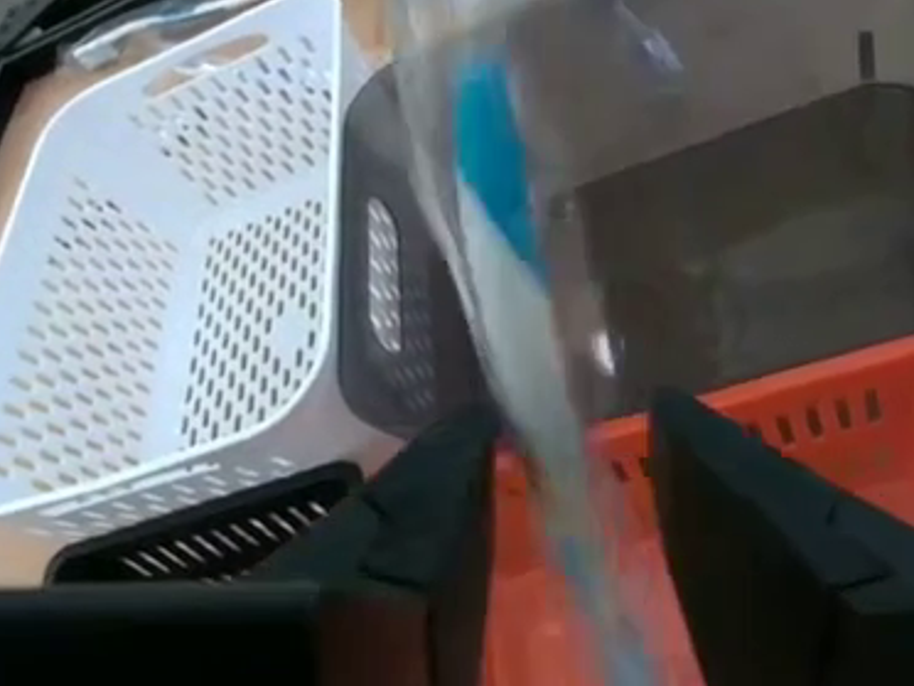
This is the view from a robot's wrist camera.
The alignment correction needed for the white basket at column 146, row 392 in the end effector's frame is 157mm left and 104mm down.
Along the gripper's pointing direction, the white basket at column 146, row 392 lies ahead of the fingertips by 201mm.
